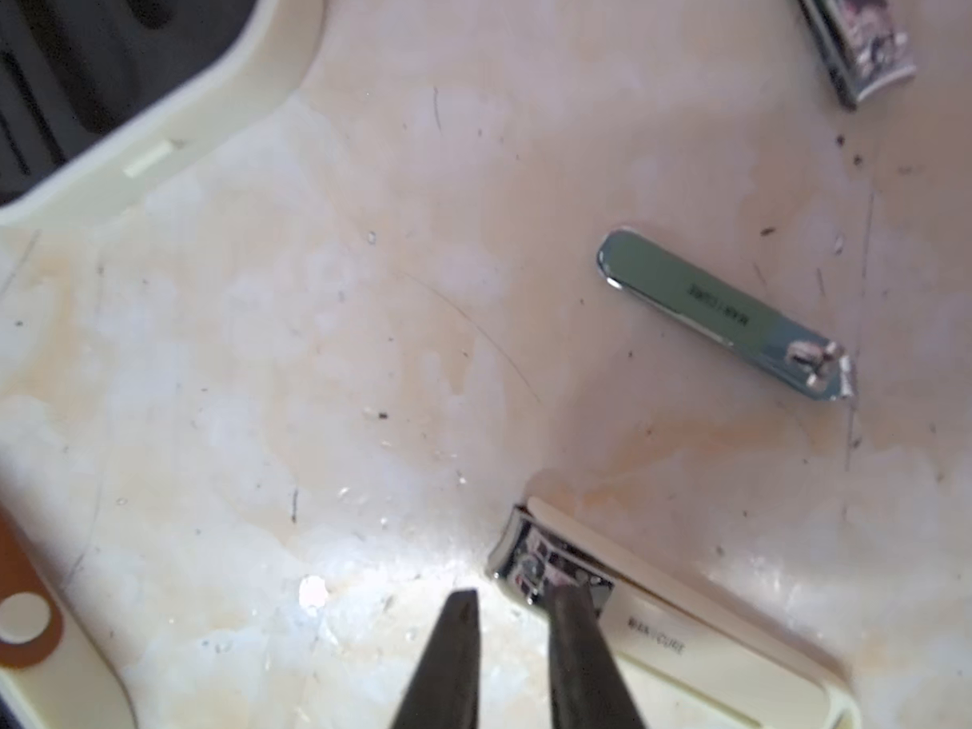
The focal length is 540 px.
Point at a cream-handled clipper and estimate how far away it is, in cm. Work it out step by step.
Location: (666, 625)
Opposite edges: (656, 674), (702, 594)
Size in the image = sqrt((702 - 656)^2 + (674 - 594)^2) = 92 px
Real size ≈ 2.1 cm
Distance = focal length * real size / size in the image = 540 * 2.1 / 92 = 12.3 cm
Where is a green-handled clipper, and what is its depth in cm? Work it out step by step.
Location: (708, 305)
Opposite edges: (600, 247), (851, 386)
Size in the image = sqrt((851 - 600)^2 + (386 - 247)^2) = 287 px
Real size ≈ 6.3 cm
Distance = focal length * real size / size in the image = 540 * 6.3 / 287 = 11.9 cm
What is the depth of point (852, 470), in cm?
12.2
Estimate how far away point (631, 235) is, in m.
0.12
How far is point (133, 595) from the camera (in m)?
0.14
